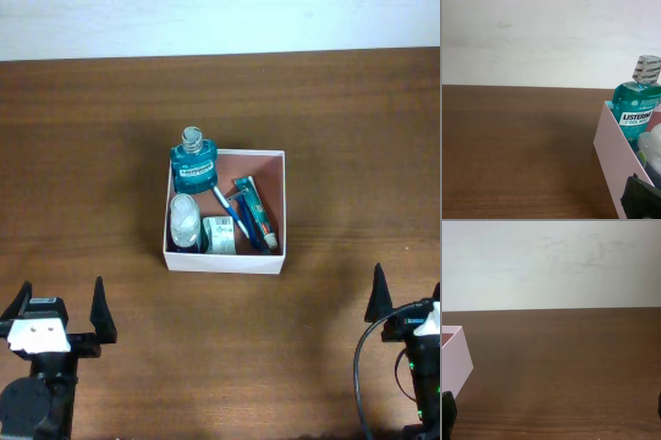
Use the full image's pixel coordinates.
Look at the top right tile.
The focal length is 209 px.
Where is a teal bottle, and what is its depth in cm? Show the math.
Position in the image: (638, 109)
Edge pixels: (615, 90), (654, 108)
Span in the image = √((654 − 615)² + (108 − 90)²) = 43 px
Real span ≈ 6.6 cm
Depth = focal length × real span ÷ span in the image = 209 × 6.6 ÷ 43 = 32.1 cm
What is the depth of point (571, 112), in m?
0.508
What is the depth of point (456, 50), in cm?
57.5
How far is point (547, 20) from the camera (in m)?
0.536
